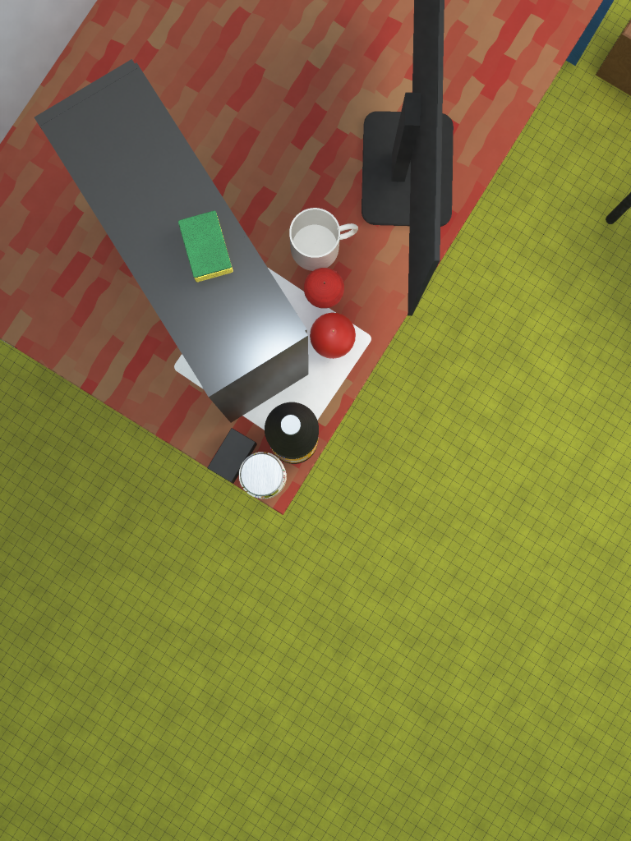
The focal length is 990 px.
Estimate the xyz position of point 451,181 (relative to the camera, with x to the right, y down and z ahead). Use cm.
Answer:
(25.6, -44.9, 186.6)

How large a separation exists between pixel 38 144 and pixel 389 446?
128.0 centimetres

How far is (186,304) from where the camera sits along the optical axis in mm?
1447

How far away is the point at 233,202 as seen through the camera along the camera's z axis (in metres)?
1.871

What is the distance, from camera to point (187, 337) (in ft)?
4.733

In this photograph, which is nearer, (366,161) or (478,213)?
(366,161)

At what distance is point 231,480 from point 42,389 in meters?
1.180

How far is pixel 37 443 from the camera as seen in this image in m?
2.742

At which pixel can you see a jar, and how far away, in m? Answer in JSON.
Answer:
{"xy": [262, 475], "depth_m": 1.716}

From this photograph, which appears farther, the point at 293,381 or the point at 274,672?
the point at 274,672

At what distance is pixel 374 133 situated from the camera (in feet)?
6.150

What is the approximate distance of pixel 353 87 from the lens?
1894 mm

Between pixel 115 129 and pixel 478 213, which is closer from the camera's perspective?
pixel 115 129

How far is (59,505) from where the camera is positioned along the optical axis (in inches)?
107.32

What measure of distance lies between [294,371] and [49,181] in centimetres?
61.8

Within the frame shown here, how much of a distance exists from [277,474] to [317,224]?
0.488m

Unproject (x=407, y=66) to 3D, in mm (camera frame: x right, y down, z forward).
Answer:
(175, -677, 1898)

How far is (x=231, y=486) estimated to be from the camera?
8.967ft

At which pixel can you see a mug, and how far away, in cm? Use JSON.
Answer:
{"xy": [316, 238], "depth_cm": 186.1}
